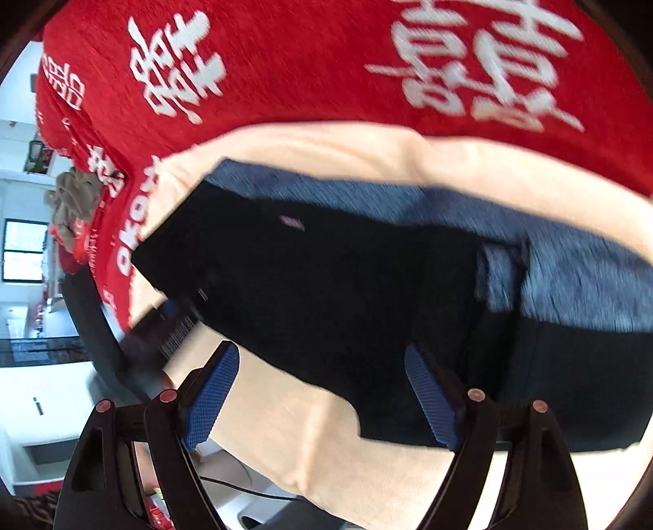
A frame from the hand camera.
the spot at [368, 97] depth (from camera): 20.1cm
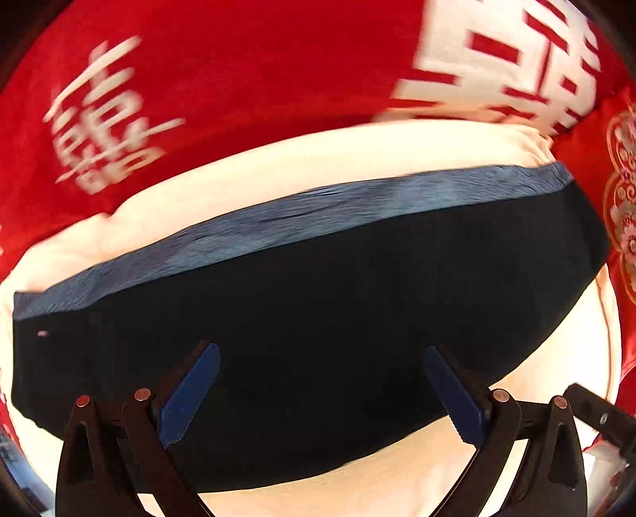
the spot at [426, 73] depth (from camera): 12.9cm
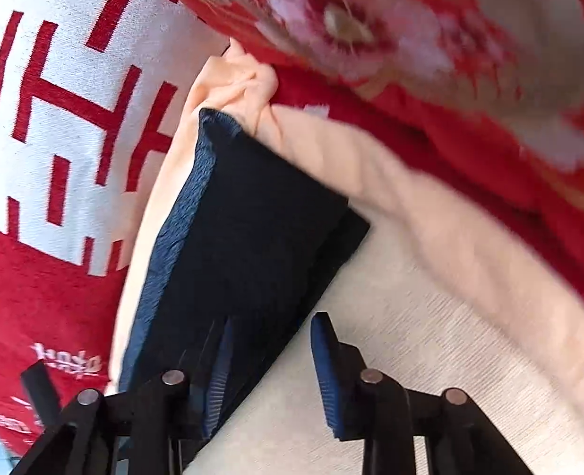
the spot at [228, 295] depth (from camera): 17.9cm
